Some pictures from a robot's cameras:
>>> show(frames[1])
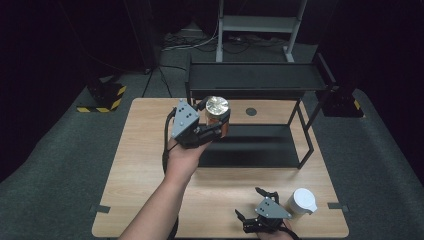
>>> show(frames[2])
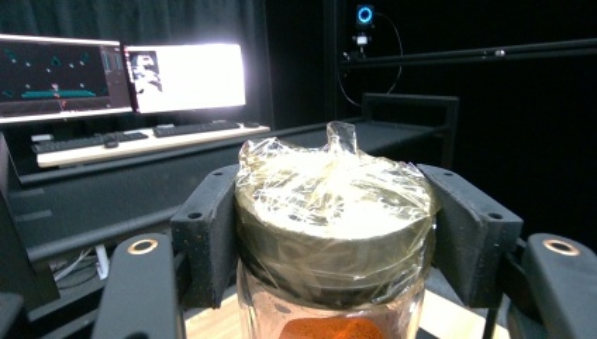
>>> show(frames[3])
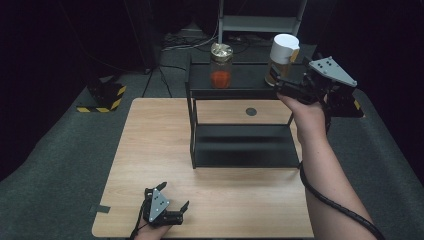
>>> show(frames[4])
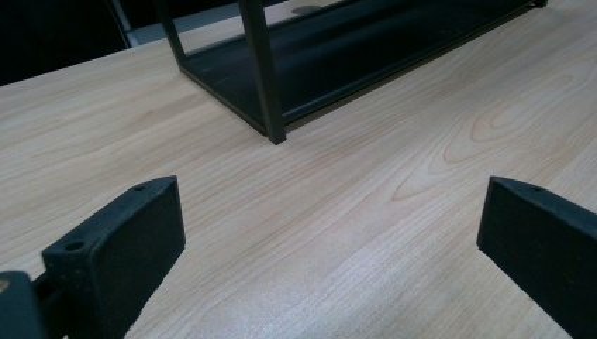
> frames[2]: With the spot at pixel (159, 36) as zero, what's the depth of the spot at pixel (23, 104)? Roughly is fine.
-508mm
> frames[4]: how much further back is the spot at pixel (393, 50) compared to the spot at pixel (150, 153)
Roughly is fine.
60mm
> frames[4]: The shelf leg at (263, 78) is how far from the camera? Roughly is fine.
164mm
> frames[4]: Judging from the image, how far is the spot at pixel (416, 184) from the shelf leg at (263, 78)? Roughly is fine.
96mm
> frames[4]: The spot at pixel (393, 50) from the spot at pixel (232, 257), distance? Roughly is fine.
220mm
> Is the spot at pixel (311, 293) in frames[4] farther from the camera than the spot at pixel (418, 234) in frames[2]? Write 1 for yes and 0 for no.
1
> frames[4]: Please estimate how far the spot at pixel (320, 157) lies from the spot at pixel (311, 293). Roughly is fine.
82mm
